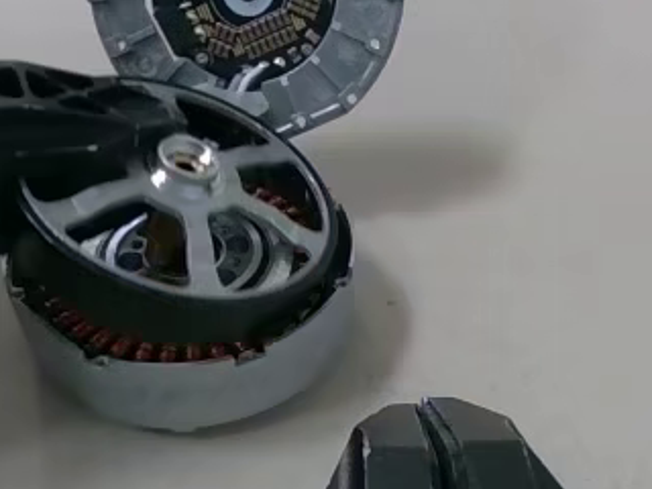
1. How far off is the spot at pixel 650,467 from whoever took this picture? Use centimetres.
Estimated at 19.3 cm.
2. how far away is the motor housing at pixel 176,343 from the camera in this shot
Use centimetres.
It's roughly 18.6 cm from the lens.
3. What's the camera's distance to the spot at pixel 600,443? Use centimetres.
Estimated at 19.8 cm.
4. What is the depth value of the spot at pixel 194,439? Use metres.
Somewhere near 0.197 m.
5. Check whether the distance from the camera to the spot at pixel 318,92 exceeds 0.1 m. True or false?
True.
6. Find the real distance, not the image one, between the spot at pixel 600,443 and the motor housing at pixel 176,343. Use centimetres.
Around 10.8 cm.
